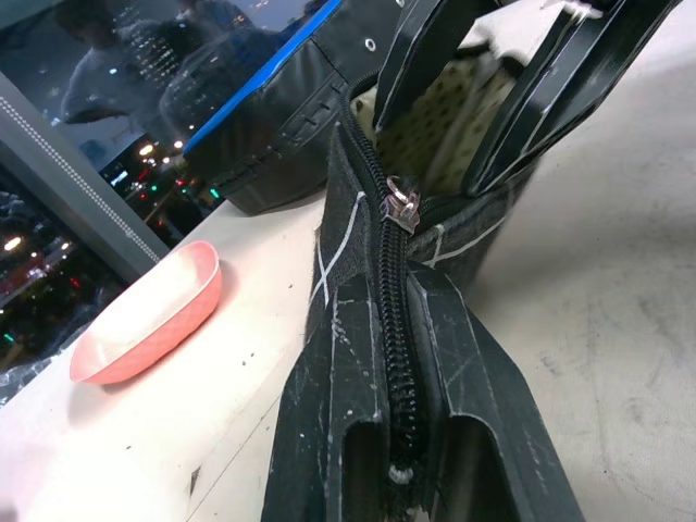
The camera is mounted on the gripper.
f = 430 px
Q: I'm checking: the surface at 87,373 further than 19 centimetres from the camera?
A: yes
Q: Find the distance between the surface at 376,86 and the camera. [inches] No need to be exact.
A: 6 inches
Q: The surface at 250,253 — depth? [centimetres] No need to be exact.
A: 41 centimetres
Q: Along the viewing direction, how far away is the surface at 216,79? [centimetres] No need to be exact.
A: 102 centimetres
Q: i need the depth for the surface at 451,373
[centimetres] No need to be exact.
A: 6 centimetres
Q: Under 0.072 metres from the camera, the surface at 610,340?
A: no
